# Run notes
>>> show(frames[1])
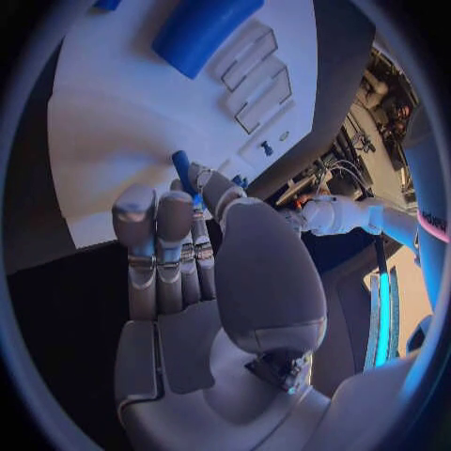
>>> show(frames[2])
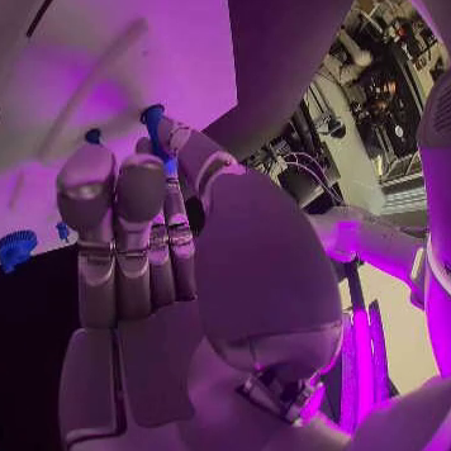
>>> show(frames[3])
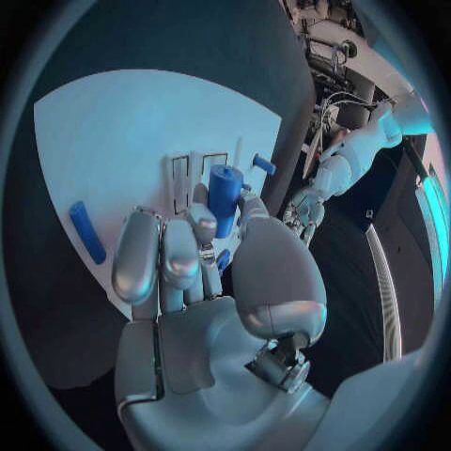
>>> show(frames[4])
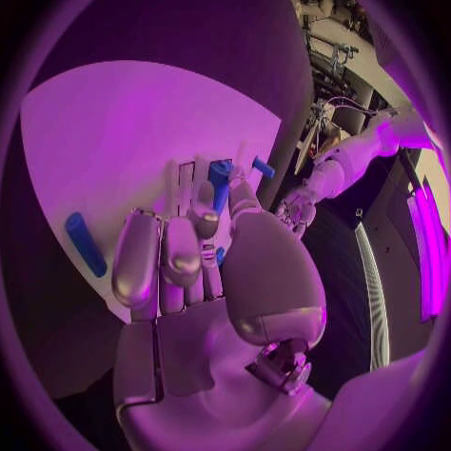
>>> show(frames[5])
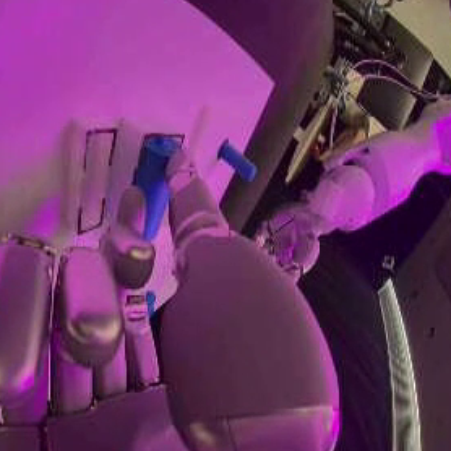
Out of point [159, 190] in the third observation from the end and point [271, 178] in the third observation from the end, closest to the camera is point [159, 190] in the third observation from the end.
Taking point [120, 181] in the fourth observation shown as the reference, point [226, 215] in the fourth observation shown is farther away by 18 cm.
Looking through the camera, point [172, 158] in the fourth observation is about 11 cm away.
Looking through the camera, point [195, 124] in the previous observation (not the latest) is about 11 cm away.
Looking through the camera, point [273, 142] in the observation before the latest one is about 28 cm away.
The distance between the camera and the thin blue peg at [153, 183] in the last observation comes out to 13 cm.
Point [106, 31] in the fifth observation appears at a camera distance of 8 cm.
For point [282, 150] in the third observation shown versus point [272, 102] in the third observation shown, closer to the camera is point [272, 102] in the third observation shown.
